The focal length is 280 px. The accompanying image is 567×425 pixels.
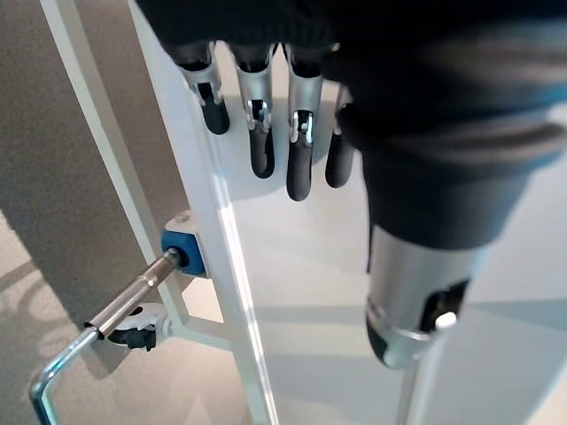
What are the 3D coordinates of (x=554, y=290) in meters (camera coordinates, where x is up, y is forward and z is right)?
(-0.034, 0.153, 0.146)

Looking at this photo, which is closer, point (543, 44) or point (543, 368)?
point (543, 44)

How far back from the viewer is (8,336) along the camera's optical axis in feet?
1.553

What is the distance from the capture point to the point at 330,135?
0.154 metres

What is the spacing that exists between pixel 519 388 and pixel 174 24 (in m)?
0.278

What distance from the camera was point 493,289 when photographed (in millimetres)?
164

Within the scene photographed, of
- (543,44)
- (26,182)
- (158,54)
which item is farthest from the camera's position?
(26,182)

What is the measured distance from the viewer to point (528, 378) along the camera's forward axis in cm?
18.7

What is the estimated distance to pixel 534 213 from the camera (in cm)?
13.7

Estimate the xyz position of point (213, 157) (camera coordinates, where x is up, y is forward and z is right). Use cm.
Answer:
(4.8, 18.8, -5.2)

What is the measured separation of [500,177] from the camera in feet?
0.166

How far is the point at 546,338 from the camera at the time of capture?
0.169 metres

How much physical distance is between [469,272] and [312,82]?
0.100 metres

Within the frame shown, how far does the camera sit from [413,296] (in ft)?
0.234

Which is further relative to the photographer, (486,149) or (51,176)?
(51,176)

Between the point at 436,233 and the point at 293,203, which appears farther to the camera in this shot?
the point at 293,203

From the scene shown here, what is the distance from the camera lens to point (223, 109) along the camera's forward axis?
0.518 ft

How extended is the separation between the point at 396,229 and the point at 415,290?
1.7 centimetres

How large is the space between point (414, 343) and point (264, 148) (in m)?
0.121

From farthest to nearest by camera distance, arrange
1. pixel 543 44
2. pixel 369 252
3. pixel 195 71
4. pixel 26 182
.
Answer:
pixel 26 182
pixel 195 71
pixel 369 252
pixel 543 44

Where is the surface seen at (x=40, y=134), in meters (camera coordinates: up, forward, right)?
(0.170, 0.499, -0.447)

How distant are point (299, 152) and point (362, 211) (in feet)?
0.175

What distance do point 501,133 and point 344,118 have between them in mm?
30
